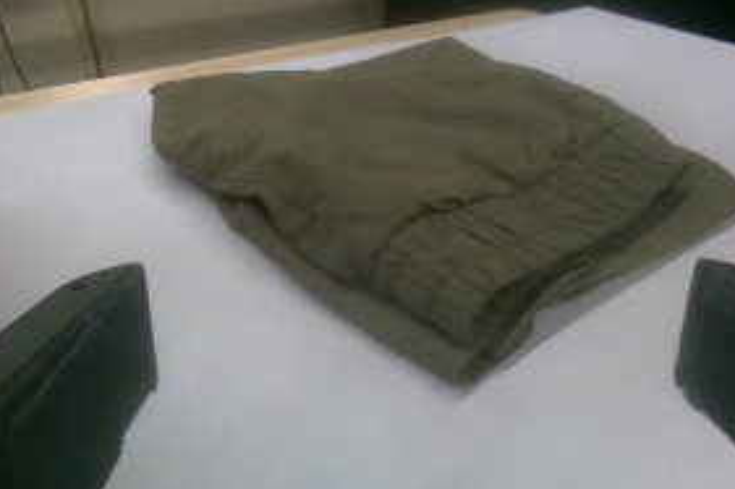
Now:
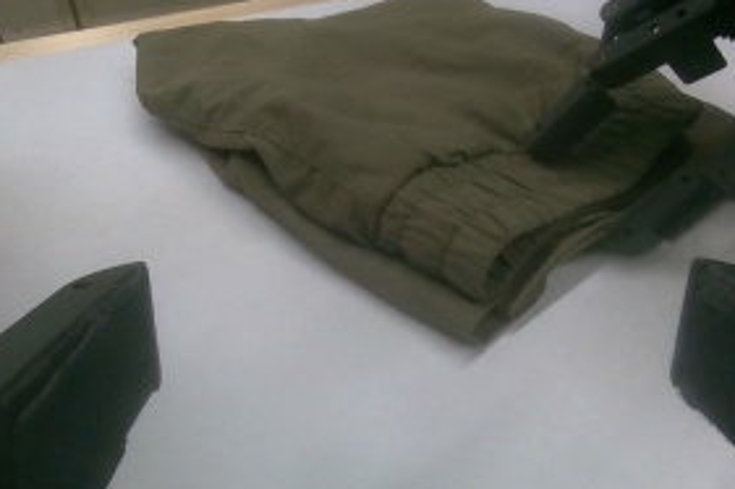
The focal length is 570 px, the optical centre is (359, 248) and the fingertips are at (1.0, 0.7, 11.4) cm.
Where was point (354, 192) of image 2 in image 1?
[350, 240]
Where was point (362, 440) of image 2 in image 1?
[353, 474]
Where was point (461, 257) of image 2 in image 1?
[448, 307]
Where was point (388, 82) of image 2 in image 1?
[388, 133]
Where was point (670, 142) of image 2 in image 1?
[663, 189]
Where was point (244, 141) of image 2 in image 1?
[249, 189]
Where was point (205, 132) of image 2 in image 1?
[214, 178]
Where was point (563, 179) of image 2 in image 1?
[554, 223]
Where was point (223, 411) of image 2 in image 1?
[220, 443]
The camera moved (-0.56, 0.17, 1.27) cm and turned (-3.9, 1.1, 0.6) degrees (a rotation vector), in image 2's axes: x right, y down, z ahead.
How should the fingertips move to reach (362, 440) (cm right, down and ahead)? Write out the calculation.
In image 1: (353, 474)
Lens distortion: small
With the camera's turn undone = (353, 474) rotated by (3.9, -1.1, -0.6) degrees = (344, 430)
Disparity in x = 344 - 362 = -18 px
Pixels from centre = 344 - 359 = -15 px
Depth = (focal length * move right - pixels from centre * move ahead) / disparity = (570 * (-0.56) - (-15) * 1.27) / (-18) = (-319.2 - (-19.05)) / (-18) = -300.15 / (-18) = 16.7 cm
Right of the camera = (x - centre x) * depth / focal length = (362 - 359) * 16.7 / 570 = 0.1 cm
Down from the camera = (y - centre y) * depth / focal length = (440 - 248) * 16.7 / 570 = 5.6 cm
Offset = (right, down, depth) - fingertips = (0.1, 5.6, 16.7) - (1.0, 0.7, 11.4) = (-0.9, 4.9, 5.3) cm
Would the fingertips close on that exact spot? no
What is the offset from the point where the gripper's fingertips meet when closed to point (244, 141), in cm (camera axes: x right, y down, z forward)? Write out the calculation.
In image 1: (249, 189)
Lens distortion: small
With the camera's turn undone = (249, 189) rotated by (3.9, -1.1, -0.6) degrees = (236, 150)
Disparity in y = 150 - 141 = 9 px, too small to triangulate
Estimated depth ≈ 24.7 cm
Right of the camera = (x - centre x) * depth / focal length = (244 - 359) * 24.7 / 570 = -5.0 cm
Down from the camera = (y - centre y) * depth / focal length = (141 - 248) * 24.7 / 570 = -4.6 cm
Offset = (right, down, depth) - fingertips = (-5.0, -4.6, 24.7) - (1.0, 0.7, 11.4) = (-6.0, -5.3, 13.3) cm
Would the fingertips close on that exact spot? no
